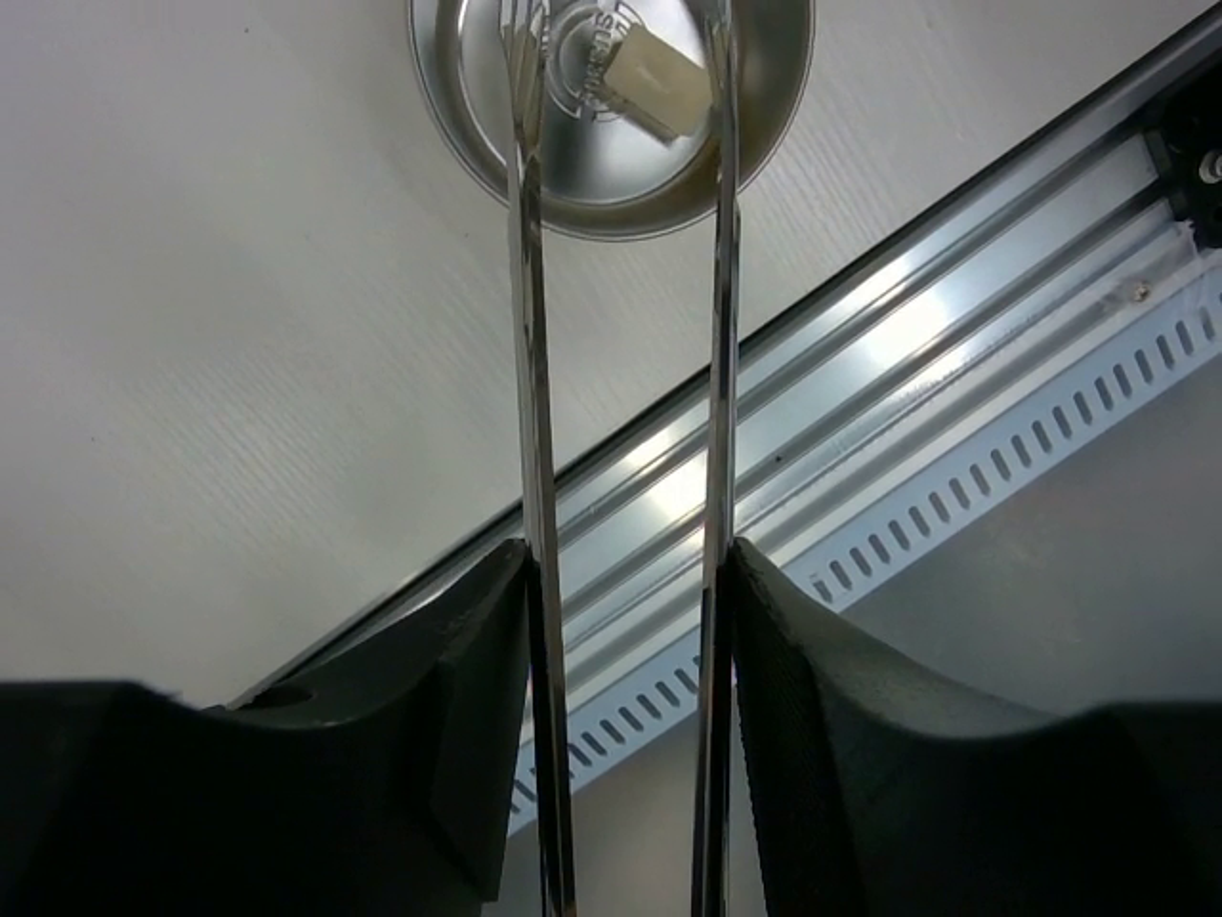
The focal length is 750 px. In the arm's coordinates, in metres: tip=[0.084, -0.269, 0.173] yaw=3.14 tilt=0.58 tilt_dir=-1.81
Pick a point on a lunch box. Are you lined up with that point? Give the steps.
Lunch box: at (764, 115)
Going straight down, the gripper lands at: (569, 386)
Error right in the image ≈ 0.064 m
Error up in the image ≈ 0.096 m
Image right, in the arm's axes = (cos(yaw), sin(yaw)) = (cos(3.14), sin(3.14)) = (-1.000, 0.002)
Image up, in the arm's axes = (-sin(yaw), cos(yaw)) = (-0.002, -1.000)
Move = error right × image right + error up × image up = 0.064 × (-1.000, 0.002) + 0.096 × (-0.002, -1.000) = (-0.064, -0.096) m
Goal = tip + move = (0.084, -0.269) + (-0.064, -0.096) = (0.020, -0.365) m
Length of the move = √((-0.064)² + (-0.096)²) = 0.115 m
Lined up (within 0.02 m)? 0.115 ≥ 0.02, so no
